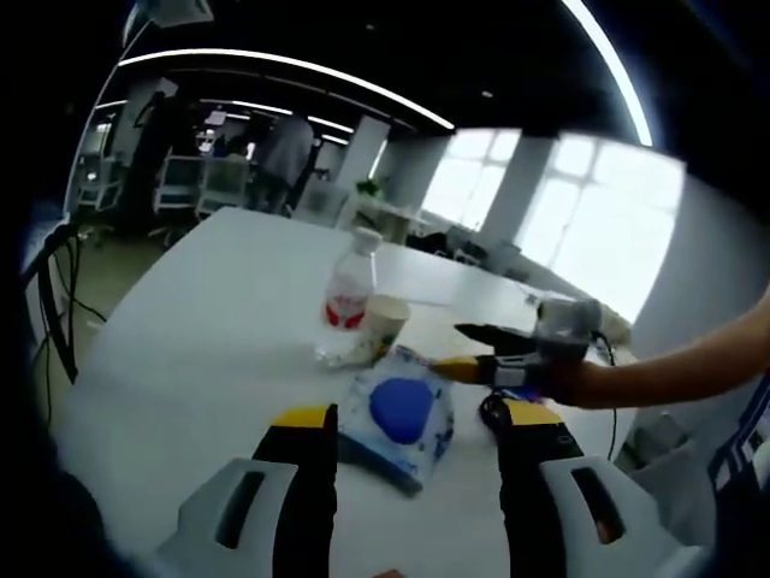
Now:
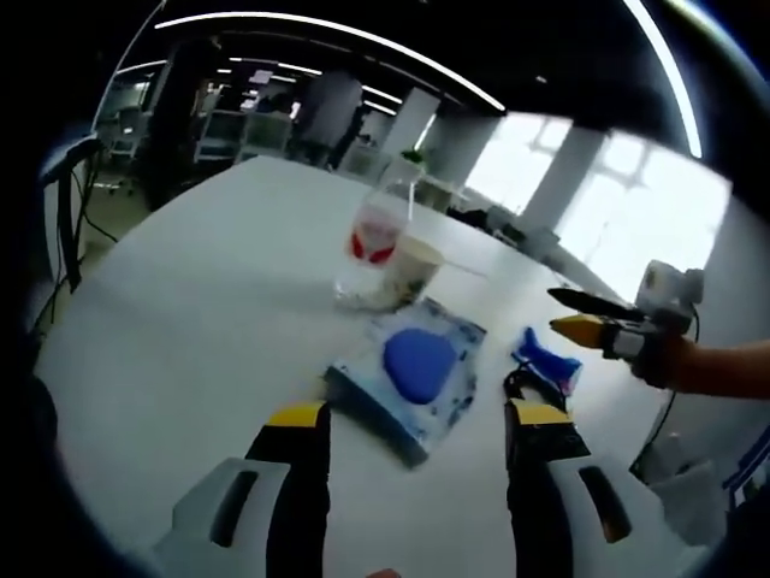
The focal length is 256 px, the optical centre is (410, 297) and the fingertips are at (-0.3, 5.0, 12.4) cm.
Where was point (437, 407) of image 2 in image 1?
[423, 443]
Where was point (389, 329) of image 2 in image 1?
[371, 383]
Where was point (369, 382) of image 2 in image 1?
[362, 434]
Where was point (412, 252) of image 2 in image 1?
[380, 311]
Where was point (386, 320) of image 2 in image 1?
[367, 375]
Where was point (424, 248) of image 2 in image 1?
[390, 304]
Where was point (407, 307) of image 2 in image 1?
[382, 359]
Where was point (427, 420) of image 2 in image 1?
[416, 456]
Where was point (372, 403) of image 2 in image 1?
[367, 451]
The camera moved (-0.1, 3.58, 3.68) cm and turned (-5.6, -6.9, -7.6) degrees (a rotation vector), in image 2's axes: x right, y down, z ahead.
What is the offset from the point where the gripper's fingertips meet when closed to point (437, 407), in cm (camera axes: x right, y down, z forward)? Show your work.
Same point in image 1: (423, 443)
Lens distortion: too large to triangulate
Depth by eye ≈ 21.9 cm
Right of the camera ≈ 2.5 cm
Down from the camera ≈ 10.2 cm
From the fingertips = (right, down, depth) − fingertips = (2.5, 10.2, 21.9) − (-0.3, 5.0, 12.4) = (2.8, 5.2, 9.5) cm
Between the fingers? no
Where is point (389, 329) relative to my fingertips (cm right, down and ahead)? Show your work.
Same point in image 1: (371, 383)
Lens distortion: too large to triangulate
Depth by eye ≈ 27.4 cm
Right of the camera = (x − centre x) × depth ÷ focal length = (389 − 410) × 27.4 ÷ 256 = -2.2 cm
Down from the camera = (y − centre y) × depth ÷ focal length = (329 − 297) × 27.4 ÷ 256 = 3.4 cm
From the fingertips = (right, down, depth) − fingertips = (-2.2, 3.4, 27.4) − (-0.3, 5.0, 12.4) = (-1.9, -1.6, 15.0) cm
Between the fingers? no
